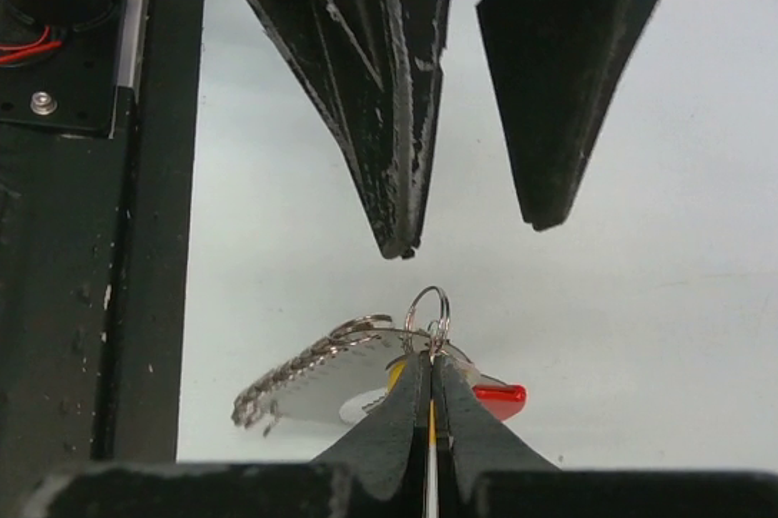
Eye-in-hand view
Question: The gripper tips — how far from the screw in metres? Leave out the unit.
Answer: 0.34

